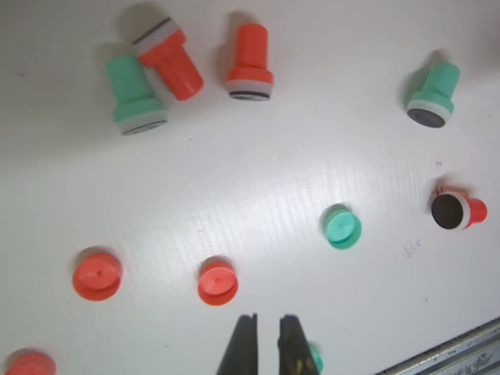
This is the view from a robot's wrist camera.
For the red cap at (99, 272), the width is 2.6 cm.
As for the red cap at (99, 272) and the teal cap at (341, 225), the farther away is the teal cap.
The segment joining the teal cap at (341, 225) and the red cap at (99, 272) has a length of 15.9 cm.
